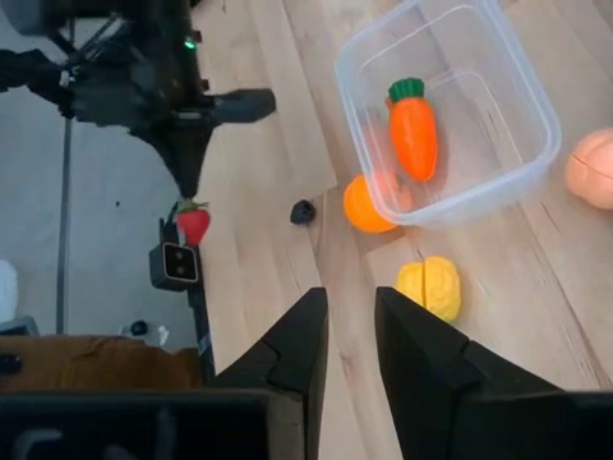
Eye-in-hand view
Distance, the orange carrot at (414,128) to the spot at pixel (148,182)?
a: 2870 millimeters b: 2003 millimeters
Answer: b
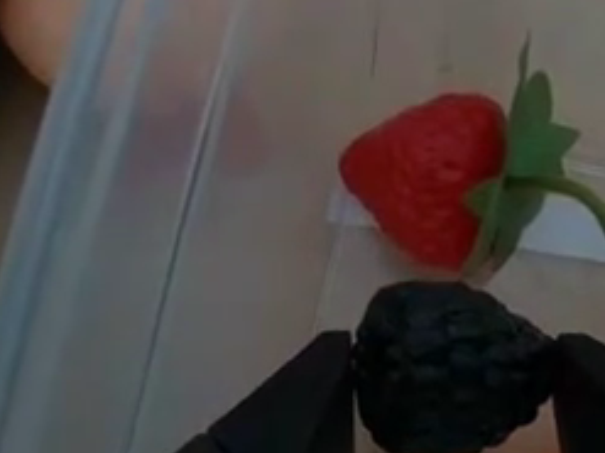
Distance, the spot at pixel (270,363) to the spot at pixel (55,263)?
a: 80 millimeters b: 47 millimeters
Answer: b
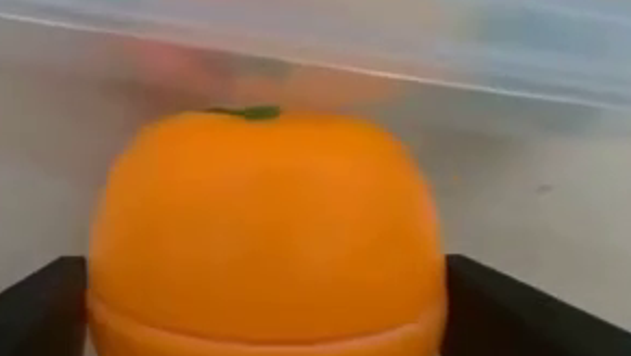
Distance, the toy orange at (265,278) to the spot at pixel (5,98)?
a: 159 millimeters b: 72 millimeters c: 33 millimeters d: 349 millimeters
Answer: b
